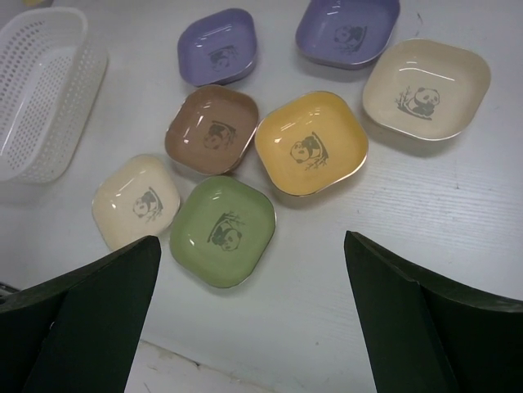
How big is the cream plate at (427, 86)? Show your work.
True size ≈ 14.1 cm
Endpoints: (374, 70), (478, 106)
Apparent size = √((478 - 374)² + (106 - 70)²) = 110 px
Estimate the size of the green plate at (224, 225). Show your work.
True size ≈ 14.3 cm
Endpoints: (196, 275), (246, 186)
Apparent size = √((246 - 196)² + (275 - 186)²) = 102 px
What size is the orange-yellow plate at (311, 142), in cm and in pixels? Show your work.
True size ≈ 14.1 cm
Endpoints: (265, 166), (356, 121)
Apparent size = √((356 - 265)² + (166 - 121)²) = 102 px
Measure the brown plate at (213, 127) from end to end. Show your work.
True size ≈ 13.9 cm
Endpoints: (193, 168), (231, 90)
Apparent size = √((231 - 193)² + (168 - 90)²) = 87 px
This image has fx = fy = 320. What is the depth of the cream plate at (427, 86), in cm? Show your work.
Distance = focal length × true size / apparent size = 320 × 14.1 / 110 = 41.0 cm
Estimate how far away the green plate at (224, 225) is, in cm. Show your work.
Distance = focal length × true size / apparent size = 320 × 14.3 / 102 = 44.9 cm
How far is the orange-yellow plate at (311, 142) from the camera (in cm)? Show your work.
Distance = focal length × true size / apparent size = 320 × 14.1 / 102 = 44.2 cm
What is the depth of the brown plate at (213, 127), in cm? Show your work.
Distance = focal length × true size / apparent size = 320 × 13.9 / 87 = 51.1 cm
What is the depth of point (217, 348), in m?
0.436
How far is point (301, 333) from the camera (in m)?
0.412
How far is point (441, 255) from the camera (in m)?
0.395
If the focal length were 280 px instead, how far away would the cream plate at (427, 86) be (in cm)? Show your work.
Distance = focal length × true size / apparent size = 280 × 14.1 / 110 = 35.9 cm
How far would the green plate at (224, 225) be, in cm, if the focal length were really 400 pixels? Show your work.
Distance = focal length × true size / apparent size = 400 × 14.3 / 102 = 56.1 cm
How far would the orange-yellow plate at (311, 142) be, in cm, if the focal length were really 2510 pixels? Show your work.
Distance = focal length × true size / apparent size = 2510 × 14.1 / 102 = 347.0 cm
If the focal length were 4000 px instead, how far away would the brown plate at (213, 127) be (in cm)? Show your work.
Distance = focal length × true size / apparent size = 4000 × 13.9 / 87 = 639.1 cm
